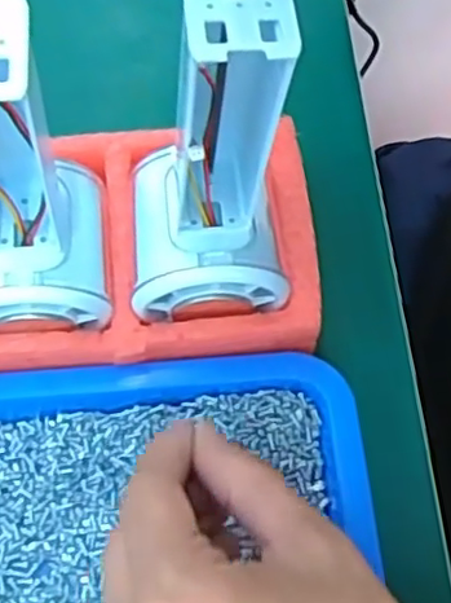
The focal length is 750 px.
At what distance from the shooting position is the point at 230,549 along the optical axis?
230 millimetres

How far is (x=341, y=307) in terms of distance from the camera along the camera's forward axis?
0.294 m

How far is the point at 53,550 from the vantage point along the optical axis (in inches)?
10.86

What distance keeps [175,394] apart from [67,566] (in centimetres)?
7.1

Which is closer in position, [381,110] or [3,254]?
[3,254]

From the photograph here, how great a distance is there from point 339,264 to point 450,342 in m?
0.130

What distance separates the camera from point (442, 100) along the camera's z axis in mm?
730

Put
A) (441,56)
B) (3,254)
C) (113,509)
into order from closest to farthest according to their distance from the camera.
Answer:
1. (3,254)
2. (113,509)
3. (441,56)

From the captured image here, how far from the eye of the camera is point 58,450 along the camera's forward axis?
287 millimetres

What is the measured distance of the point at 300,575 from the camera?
18.8 cm

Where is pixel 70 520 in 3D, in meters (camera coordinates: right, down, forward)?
(-0.057, 0.080, 0.279)

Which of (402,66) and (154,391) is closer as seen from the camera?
(154,391)

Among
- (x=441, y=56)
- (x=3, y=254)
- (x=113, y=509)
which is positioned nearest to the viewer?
(x=3, y=254)

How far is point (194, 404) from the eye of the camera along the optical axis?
28.6cm

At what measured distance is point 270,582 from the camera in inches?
7.17

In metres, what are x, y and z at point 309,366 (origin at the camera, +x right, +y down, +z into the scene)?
(0.031, 0.024, 0.284)

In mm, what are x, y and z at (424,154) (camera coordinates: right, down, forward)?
(135, -100, 510)

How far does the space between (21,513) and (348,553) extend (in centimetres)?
13.5

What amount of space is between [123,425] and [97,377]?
22 mm

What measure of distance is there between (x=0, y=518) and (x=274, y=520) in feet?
0.403

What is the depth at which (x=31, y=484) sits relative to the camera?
0.284 meters
